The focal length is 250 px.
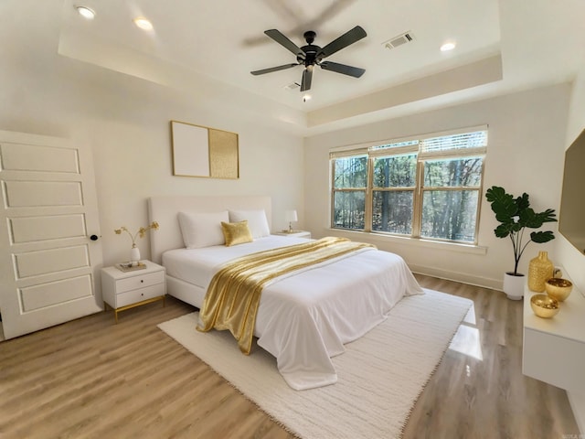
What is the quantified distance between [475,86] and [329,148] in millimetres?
2528

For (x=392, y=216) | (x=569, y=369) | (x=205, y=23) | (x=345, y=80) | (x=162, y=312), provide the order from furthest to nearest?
(x=392, y=216), (x=345, y=80), (x=162, y=312), (x=205, y=23), (x=569, y=369)

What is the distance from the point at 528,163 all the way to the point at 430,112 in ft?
4.60

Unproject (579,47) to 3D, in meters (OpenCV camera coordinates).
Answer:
(2.34, -1.41, 2.04)

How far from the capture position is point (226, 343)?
2209 mm

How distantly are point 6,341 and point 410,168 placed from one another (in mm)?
5205

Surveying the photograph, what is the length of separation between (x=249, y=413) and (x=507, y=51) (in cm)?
345

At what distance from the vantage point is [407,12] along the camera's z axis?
214 cm

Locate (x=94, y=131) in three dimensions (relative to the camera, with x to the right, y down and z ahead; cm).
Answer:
(-221, -98, 279)

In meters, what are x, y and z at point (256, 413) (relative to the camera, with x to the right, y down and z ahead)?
(-0.22, 1.17, 1.51)

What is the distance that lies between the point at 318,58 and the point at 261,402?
9.27ft

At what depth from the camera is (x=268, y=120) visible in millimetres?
4121

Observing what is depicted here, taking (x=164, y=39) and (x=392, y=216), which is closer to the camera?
(x=164, y=39)

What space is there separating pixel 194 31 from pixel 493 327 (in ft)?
13.3

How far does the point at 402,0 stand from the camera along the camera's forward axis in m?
2.01

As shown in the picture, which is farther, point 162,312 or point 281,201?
point 281,201

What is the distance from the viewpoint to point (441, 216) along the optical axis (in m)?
3.86

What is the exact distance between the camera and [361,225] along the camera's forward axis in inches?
190

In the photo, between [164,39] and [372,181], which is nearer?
[164,39]

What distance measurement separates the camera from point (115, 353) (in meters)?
2.08

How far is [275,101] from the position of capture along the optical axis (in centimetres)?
411

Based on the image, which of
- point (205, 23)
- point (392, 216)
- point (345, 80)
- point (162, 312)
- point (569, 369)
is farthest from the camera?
point (392, 216)

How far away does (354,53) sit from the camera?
275cm
